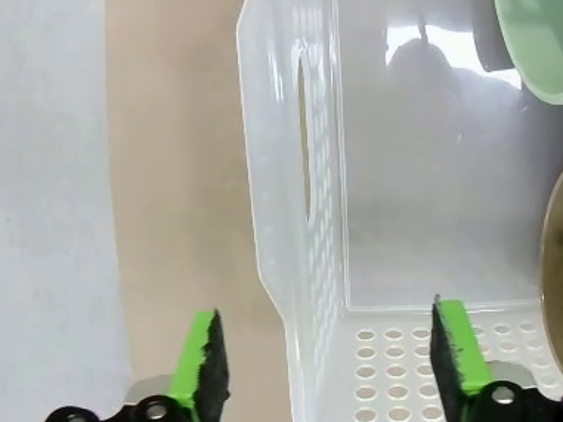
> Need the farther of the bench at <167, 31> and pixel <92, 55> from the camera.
pixel <92, 55>
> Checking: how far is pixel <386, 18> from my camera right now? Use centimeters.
19.1
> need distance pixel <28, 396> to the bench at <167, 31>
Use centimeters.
110.3
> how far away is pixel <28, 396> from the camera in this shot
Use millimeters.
1051
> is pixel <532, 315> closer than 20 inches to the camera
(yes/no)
Yes.
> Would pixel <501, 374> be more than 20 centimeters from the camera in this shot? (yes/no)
No.
